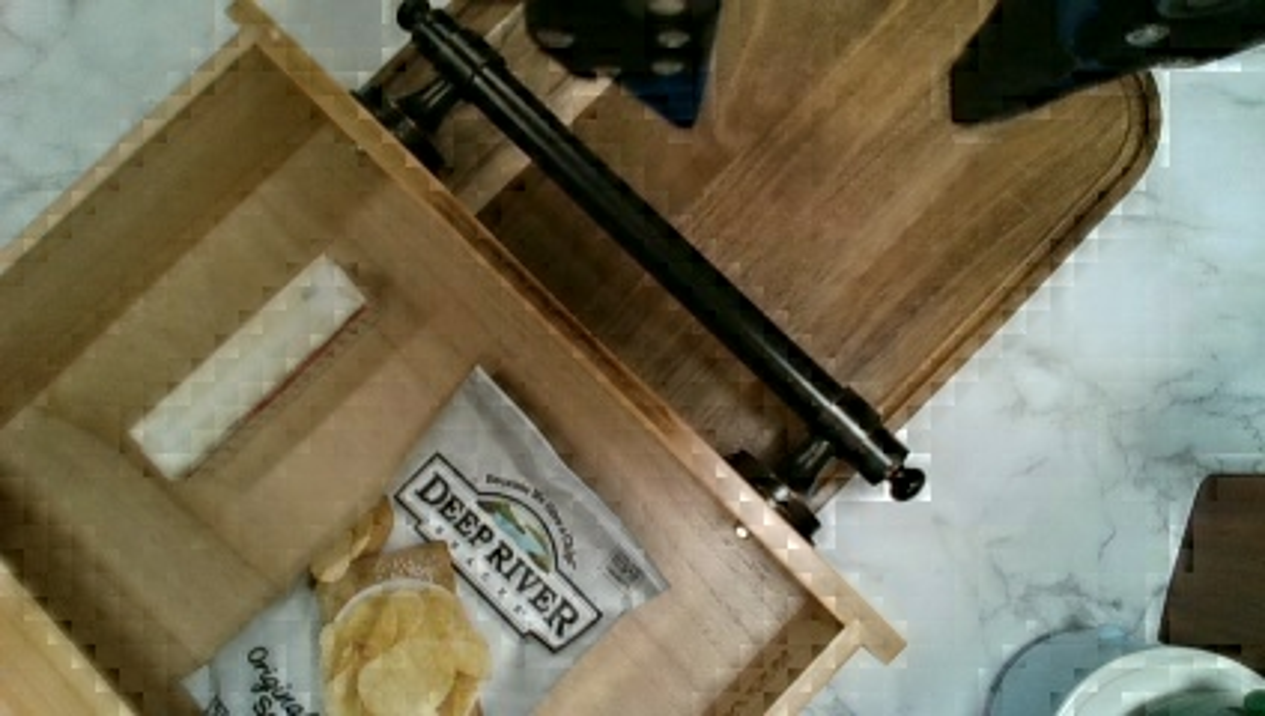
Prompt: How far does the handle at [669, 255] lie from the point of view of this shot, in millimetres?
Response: Approximately 383 millimetres.

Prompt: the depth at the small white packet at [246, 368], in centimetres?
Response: Approximately 40.1 centimetres.

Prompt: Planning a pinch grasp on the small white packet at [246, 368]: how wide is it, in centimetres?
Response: Approximately 2.9 centimetres.

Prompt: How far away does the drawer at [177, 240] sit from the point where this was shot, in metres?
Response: Approximately 0.433 metres.

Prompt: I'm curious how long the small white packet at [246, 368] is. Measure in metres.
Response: Approximately 0.114 metres.

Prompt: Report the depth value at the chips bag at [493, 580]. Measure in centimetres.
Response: Approximately 38.8 centimetres.

